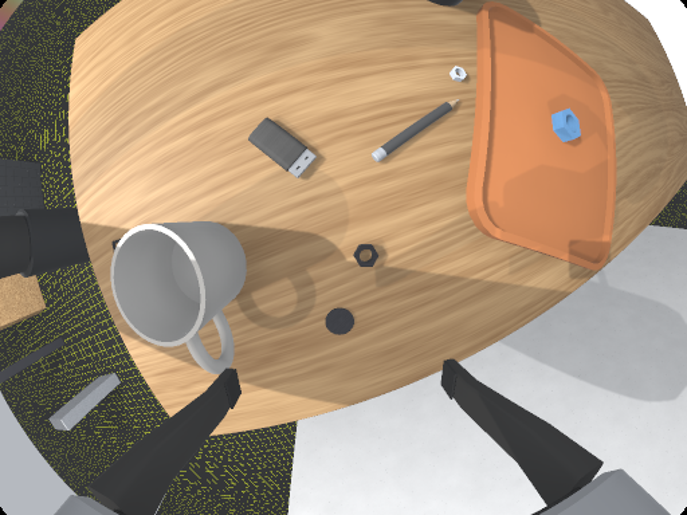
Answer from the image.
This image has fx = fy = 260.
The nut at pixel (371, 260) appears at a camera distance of 196 mm.
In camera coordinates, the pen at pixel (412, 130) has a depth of 182 mm.
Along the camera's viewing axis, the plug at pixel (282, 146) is 177 mm out.
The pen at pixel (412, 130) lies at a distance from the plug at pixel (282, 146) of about 99 mm.
